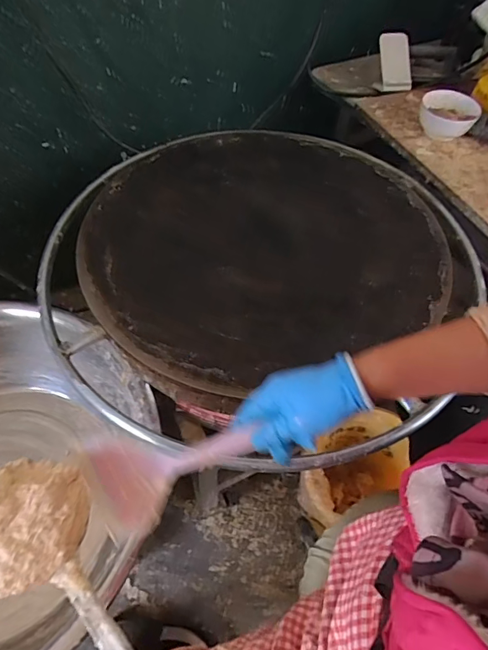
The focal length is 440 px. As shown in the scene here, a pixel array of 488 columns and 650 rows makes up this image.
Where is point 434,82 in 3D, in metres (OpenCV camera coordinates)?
(0.449, -0.573, 1.036)

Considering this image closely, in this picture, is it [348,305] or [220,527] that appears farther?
[220,527]

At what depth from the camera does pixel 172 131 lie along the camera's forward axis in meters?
1.18

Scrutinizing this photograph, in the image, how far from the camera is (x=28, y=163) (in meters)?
1.04

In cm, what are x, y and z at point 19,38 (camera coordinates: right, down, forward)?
(-43.7, -55.9, 85.4)

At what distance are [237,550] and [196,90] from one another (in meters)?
1.13

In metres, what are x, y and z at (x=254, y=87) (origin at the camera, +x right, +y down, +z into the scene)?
(0.031, -0.718, 1.325)

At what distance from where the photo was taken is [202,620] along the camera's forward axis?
88.3 cm

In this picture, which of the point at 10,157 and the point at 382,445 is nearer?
the point at 382,445

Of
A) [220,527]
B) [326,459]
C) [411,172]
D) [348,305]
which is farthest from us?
[220,527]

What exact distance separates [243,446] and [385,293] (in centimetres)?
34.9

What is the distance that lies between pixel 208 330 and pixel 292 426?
0.796 feet

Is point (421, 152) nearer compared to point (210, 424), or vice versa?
point (210, 424)

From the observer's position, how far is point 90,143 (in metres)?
1.06

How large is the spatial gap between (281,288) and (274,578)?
0.66 meters

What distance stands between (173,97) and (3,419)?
34.08 inches

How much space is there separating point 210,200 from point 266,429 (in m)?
0.49

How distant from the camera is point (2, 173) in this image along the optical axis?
1.02 metres

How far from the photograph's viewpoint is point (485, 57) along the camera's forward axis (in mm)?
974

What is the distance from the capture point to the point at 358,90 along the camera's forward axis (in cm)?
105.9

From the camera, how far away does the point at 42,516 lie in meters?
0.39

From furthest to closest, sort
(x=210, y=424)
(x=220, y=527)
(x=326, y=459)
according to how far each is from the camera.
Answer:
(x=220, y=527), (x=210, y=424), (x=326, y=459)

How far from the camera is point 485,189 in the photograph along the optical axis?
2.626ft
